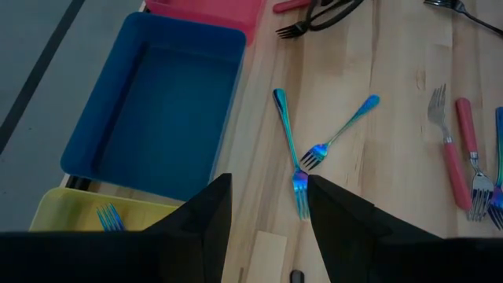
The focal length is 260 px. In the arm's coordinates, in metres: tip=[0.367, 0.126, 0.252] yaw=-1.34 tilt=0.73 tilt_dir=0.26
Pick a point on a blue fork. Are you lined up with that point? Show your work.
Blue fork: at (111, 216)
Where the gripper would land if lowered vertically: (265, 228)
Offset right in the image ≈ -0.211 m
Offset up in the image ≈ 0.014 m
Image right, in the arm's axes = (cos(yaw), sin(yaw)) = (cos(-1.34), sin(-1.34)) = (0.229, -0.973)
Image up, in the arm's axes = (-sin(yaw), cos(yaw)) = (0.973, 0.229)
Move = offset right · image right + offset up · image up = -0.211 · (0.229, -0.973) + 0.014 · (0.973, 0.229) = (-0.035, 0.209) m
New position = tip + move = (0.367, 0.126) + (-0.035, 0.209) = (0.332, 0.335) m
Length of the move = √((-0.035)² + 0.209²) = 0.212 m
Lined up (within 0.02 m)? 0.212 ≥ 0.02, so no
